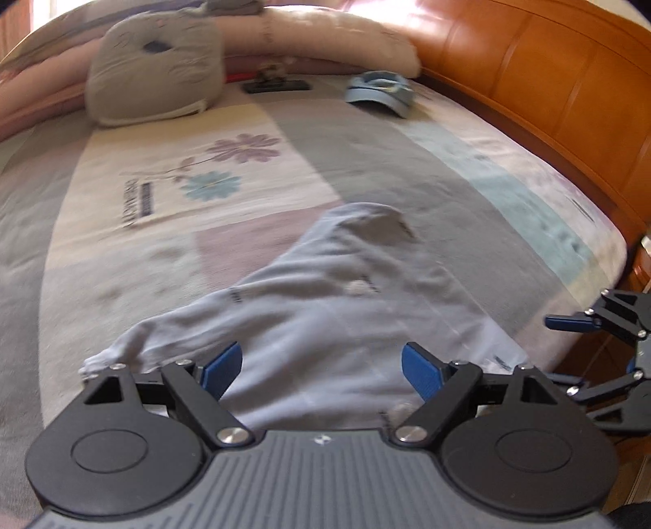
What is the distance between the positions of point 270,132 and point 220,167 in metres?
0.135

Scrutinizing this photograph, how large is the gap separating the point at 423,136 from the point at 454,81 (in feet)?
1.859

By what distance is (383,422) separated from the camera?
0.563 ft

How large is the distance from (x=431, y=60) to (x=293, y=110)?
31.35 inches

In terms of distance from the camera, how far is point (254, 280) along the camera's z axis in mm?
238

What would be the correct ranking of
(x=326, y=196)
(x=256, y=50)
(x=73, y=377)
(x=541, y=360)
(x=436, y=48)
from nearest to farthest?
(x=73, y=377)
(x=541, y=360)
(x=326, y=196)
(x=256, y=50)
(x=436, y=48)

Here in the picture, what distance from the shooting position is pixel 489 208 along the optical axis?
398mm

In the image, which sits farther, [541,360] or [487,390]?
[541,360]

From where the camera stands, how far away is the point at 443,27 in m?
0.799

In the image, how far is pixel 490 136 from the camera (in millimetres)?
664

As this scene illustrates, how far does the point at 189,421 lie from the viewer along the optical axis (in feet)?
0.228

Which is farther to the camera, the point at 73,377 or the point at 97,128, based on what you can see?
the point at 97,128

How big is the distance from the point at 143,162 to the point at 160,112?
0.570 feet

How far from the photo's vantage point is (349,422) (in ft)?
0.553

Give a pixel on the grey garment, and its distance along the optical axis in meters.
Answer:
(325, 309), 0.224 meters

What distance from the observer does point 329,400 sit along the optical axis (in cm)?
17.7

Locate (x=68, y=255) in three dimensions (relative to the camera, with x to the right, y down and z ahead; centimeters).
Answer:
(-26.3, -2.0, 23.3)

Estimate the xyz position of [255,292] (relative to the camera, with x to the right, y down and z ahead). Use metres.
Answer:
(-0.050, 0.013, 0.222)
